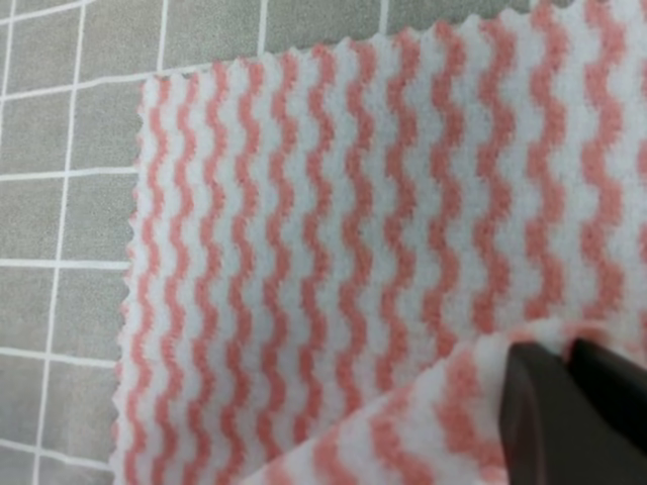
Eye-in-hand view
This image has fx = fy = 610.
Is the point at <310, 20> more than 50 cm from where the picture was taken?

nope

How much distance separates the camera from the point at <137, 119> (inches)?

roughly 10 in

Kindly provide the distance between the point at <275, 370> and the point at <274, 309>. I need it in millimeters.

roughly 20 mm

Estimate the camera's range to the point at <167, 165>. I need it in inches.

roughly 9 in

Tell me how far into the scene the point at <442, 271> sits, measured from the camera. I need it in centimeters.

roughly 19 cm

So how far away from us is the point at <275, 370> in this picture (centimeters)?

roughly 21 cm

